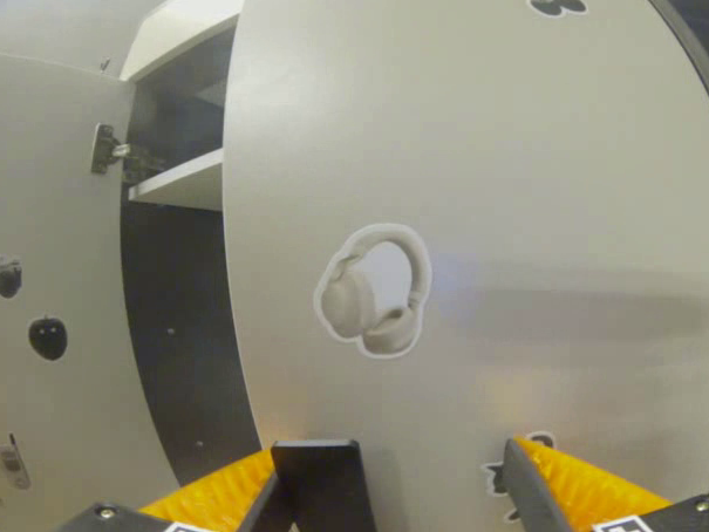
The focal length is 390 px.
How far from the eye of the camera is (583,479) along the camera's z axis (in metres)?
0.087

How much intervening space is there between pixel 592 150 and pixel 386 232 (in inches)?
3.72

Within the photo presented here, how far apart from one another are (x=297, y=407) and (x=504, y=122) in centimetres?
16.2

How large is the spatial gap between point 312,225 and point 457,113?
8.1cm

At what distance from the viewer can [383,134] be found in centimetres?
14.9

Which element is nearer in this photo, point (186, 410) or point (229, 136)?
point (229, 136)

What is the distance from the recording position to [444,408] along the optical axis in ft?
0.445

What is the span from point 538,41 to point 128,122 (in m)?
0.391

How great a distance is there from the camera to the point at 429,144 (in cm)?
14.4

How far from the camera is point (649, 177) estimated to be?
0.116 meters

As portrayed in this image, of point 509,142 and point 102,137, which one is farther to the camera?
point 102,137

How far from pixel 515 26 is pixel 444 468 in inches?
9.21

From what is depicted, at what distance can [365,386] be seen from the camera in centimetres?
14.5

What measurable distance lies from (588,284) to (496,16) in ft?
0.500

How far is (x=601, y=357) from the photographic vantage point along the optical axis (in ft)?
0.390

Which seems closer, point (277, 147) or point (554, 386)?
point (554, 386)

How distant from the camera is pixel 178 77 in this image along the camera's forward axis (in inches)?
13.78

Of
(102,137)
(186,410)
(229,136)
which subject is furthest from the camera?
(186,410)

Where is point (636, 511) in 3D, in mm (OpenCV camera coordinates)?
(75, 76, 59)

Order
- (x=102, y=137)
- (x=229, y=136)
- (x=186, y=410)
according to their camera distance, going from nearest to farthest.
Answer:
(x=229, y=136) → (x=102, y=137) → (x=186, y=410)

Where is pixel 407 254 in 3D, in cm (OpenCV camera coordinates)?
(2.0, -0.5, 14.4)

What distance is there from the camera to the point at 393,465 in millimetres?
139

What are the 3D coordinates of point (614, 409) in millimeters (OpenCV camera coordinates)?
(104, 65, 115)
